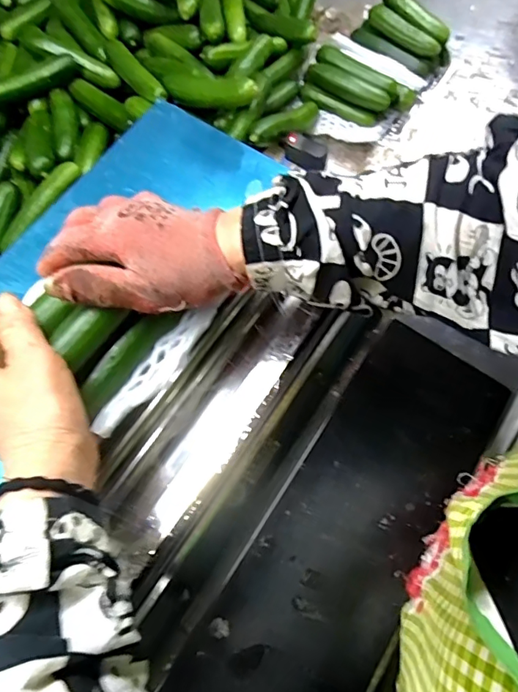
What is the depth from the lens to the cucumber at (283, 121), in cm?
61.3
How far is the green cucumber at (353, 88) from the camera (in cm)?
64.0
